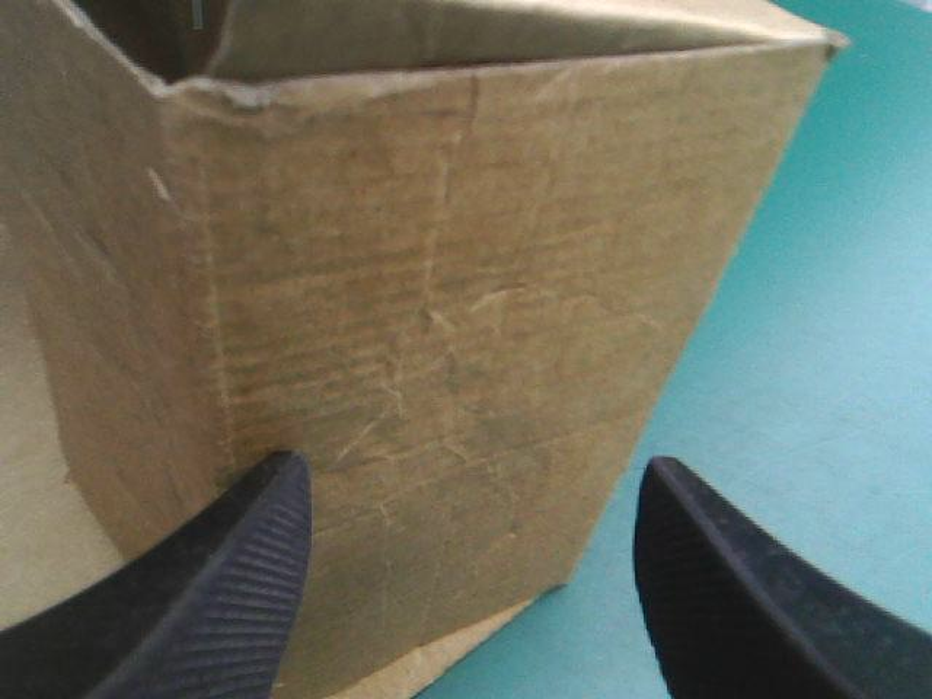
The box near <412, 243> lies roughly 4.7 centimeters from the fingertips.
